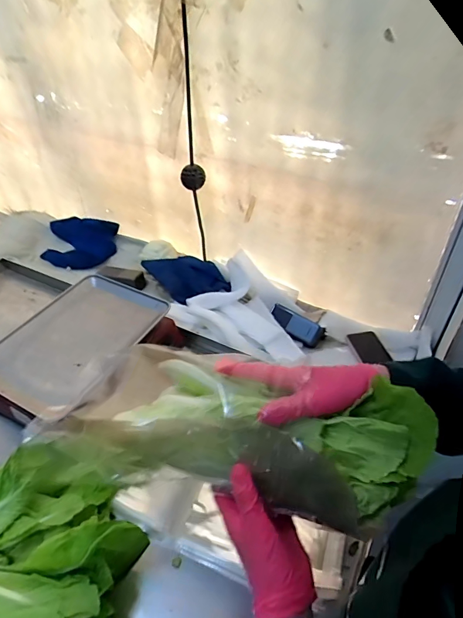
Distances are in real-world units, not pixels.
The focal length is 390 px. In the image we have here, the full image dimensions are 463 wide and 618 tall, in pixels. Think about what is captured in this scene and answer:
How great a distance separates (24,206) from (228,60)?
38.02 inches

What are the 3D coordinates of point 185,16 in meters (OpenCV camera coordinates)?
(-0.090, -0.571, 0.766)

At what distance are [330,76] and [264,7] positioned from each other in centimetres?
23.0

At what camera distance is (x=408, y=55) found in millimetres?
844

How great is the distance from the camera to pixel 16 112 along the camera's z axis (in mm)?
1192

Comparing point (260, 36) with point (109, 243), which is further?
point (109, 243)

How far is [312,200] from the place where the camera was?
2.893 ft

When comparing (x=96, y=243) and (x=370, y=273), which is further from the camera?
(x=96, y=243)

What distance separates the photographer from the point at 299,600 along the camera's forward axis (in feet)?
1.121

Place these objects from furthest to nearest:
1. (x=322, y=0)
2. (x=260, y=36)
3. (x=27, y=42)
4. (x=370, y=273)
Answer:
1. (x=27, y=42)
2. (x=370, y=273)
3. (x=260, y=36)
4. (x=322, y=0)

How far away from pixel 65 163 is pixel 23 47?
297mm

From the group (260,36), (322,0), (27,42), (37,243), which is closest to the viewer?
(322,0)

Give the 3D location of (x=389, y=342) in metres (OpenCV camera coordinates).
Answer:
(0.375, 0.080, 0.932)

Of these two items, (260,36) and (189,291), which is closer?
(260,36)

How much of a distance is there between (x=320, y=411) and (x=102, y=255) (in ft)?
3.183

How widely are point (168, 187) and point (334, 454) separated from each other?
0.883 meters

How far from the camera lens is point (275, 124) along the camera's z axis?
811mm

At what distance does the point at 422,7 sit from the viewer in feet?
2.251

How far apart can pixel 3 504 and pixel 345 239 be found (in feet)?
2.613

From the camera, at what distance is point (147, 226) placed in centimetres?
119.5

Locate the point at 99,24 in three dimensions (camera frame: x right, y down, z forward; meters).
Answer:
(-0.292, -0.631, 0.870)

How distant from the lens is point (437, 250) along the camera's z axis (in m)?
0.820

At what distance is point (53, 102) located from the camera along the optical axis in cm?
108.3
